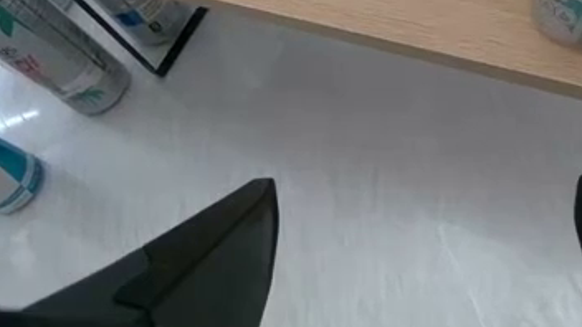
Find the depth of the spot at pixel 377,284. A rough figure will do. Use a full sentence. The spot at pixel 377,284 lies at roughly 35 centimeters from the camera.
Give me the range from the camera to the spot at pixel 209,27. A rough figure will do. Use a full sentence. The estimated depth of the spot at pixel 209,27 from the camera is 50 centimeters.
For this image, determine the depth of the spot at pixel 22,167. A rough figure will do. Use a full sentence. The distance between the lens and the spot at pixel 22,167 is 46 centimeters.
Is the spot at pixel 126,296 nearer the camera than the spot at pixel 270,103 is? Return a boolean. True
Depth of the spot at pixel 339,180 from the viewer? A rough figure will do. Use a full sentence. Relative to the camera, the spot at pixel 339,180 sits at a depth of 39 centimeters.
How far is it from the spot at pixel 209,27 over to the spot at pixel 22,167? A rough figure will do. Use a full sentence. The straight-line distance between the spot at pixel 209,27 and the spot at pixel 22,167 is 19 centimeters.
